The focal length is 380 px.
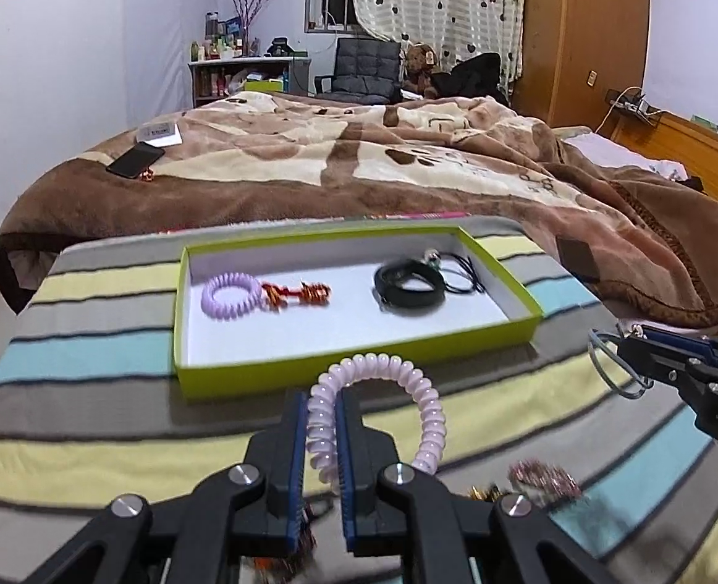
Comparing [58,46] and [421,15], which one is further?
[421,15]

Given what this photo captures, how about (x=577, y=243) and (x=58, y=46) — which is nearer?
(x=577, y=243)

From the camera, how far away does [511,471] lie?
203 mm

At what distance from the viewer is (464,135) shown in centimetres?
109.6

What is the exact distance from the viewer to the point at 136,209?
1.900 ft

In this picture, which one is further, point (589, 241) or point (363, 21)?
point (363, 21)

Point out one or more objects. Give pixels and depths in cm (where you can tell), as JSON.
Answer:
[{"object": "brown blanket", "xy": [385, 160], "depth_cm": 86.9}, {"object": "pale pink coil bracelet", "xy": [419, 392]}, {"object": "green tray", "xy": [293, 326], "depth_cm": 29.0}, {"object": "phone", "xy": [136, 158], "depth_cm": 72.9}]

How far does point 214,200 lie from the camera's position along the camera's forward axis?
60.7 centimetres

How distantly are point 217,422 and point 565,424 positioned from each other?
239 mm

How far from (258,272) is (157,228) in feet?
1.119

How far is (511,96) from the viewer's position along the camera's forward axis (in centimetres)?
223.5

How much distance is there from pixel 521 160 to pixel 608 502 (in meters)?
1.068

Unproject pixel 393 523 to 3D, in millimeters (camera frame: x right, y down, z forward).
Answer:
(8, 45, 65)

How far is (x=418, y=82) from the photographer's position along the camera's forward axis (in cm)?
223.5

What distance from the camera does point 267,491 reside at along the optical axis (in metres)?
0.070

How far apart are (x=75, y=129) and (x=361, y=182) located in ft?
4.850

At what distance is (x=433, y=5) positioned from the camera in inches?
79.50

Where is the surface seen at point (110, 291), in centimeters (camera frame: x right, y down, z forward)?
(-23.0, -0.2, 30.0)
